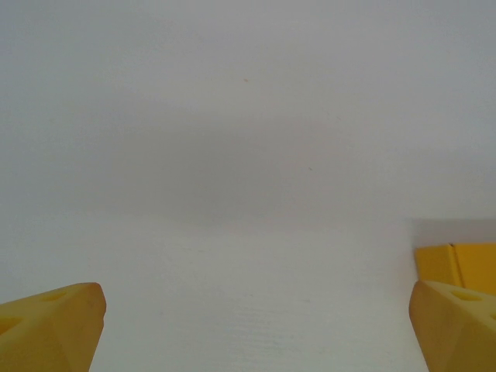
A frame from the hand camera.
To line the gripper up with the paper box at x=459, y=265, it needs to move 149 millimeters to the right.
Along the gripper's pointing direction, the paper box at x=459, y=265 lies ahead of the fingertips by 102 millimeters.
